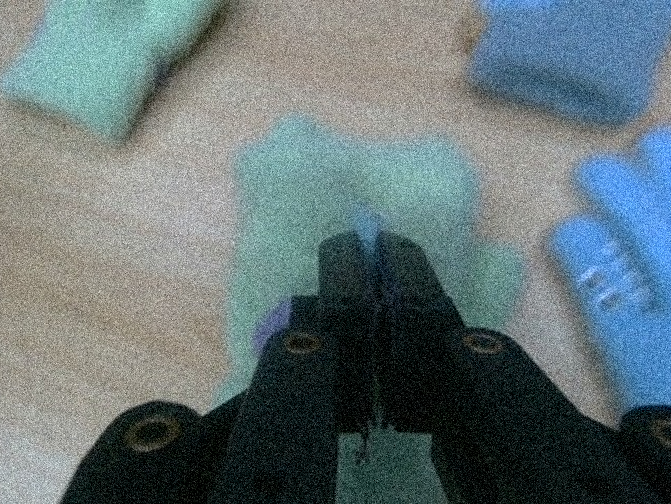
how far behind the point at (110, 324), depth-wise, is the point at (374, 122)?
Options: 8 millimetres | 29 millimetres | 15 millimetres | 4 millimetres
29 millimetres
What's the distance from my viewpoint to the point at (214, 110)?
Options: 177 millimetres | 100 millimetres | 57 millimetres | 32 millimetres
177 millimetres
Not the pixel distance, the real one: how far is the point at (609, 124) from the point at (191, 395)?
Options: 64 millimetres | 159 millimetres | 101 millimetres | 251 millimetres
159 millimetres
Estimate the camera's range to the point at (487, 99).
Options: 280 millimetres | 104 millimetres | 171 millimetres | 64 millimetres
171 millimetres
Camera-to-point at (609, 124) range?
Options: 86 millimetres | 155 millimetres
155 millimetres
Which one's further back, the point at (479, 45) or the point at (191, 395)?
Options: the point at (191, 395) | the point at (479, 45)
the point at (479, 45)
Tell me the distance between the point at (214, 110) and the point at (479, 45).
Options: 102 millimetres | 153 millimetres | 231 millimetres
102 millimetres
